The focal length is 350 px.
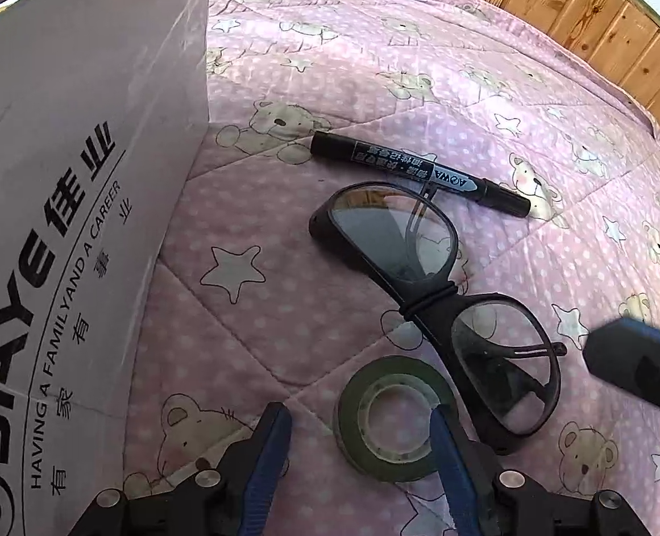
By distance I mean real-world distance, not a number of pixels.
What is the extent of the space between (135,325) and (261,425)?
2.52 inches

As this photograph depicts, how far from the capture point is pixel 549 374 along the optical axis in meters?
0.14

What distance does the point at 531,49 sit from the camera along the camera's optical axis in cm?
40.0

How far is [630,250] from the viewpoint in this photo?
0.685 feet

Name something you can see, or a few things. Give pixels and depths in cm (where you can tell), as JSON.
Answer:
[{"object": "cardboard box", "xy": [47, 232]}, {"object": "pink quilt", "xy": [337, 124], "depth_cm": 20.7}, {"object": "black marker", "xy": [419, 175], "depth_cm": 18.5}, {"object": "dark green tape roll", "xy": [388, 372], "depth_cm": 12.5}]

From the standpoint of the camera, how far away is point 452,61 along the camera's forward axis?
30.8 cm

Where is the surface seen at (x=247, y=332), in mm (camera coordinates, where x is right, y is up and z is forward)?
(-33, -24, 132)

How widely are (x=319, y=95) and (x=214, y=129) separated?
0.08 metres

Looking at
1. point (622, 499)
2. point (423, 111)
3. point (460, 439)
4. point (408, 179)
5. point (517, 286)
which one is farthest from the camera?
point (423, 111)

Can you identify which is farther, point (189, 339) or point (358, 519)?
point (189, 339)

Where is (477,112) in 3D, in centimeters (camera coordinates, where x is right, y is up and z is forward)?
(11.6, 13.2, 24.9)

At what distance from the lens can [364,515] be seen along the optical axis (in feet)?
0.33

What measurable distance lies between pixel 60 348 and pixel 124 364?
44 millimetres

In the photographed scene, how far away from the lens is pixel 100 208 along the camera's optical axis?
84 millimetres

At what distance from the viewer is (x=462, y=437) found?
0.09 meters

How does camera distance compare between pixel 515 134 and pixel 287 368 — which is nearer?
pixel 287 368

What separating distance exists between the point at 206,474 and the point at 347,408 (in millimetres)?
57

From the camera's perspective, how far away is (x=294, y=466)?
0.11 meters
